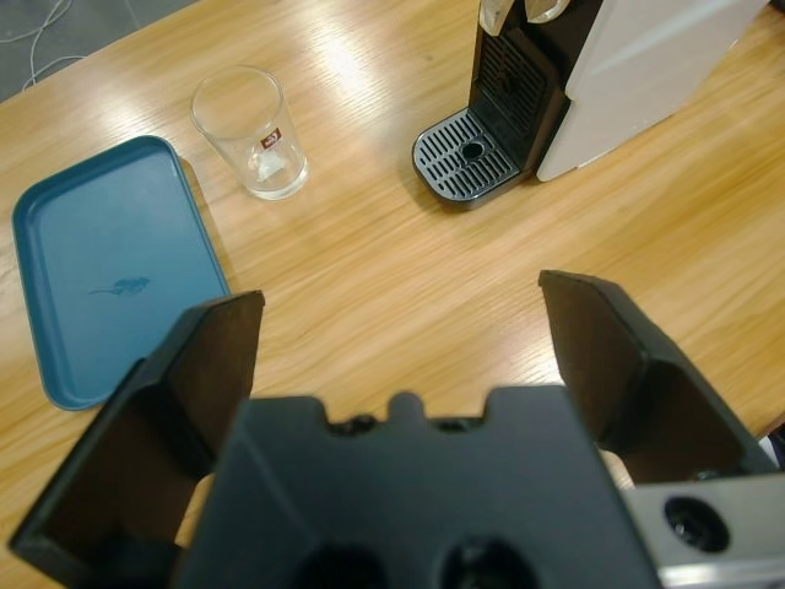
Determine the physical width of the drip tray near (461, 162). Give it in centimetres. 7.3
